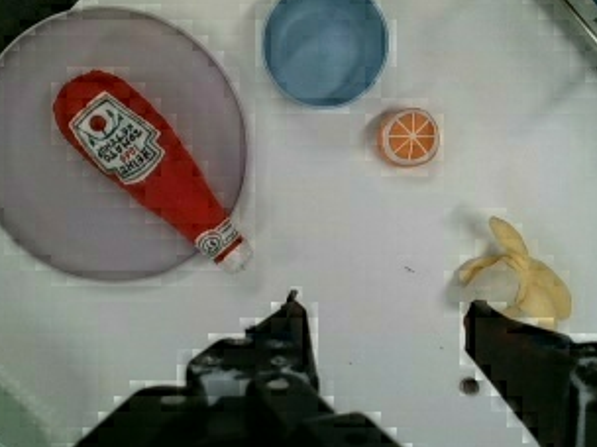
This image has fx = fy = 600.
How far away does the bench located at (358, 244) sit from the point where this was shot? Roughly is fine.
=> Roughly 0.57 m.
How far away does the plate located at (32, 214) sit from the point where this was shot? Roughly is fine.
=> Roughly 0.54 m.
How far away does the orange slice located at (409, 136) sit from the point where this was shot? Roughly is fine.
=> Roughly 0.55 m.
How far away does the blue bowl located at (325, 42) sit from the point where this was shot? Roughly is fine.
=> Roughly 0.54 m.
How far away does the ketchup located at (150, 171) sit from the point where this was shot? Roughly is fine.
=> Roughly 0.50 m.
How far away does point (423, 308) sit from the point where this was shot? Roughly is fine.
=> Roughly 0.57 m.
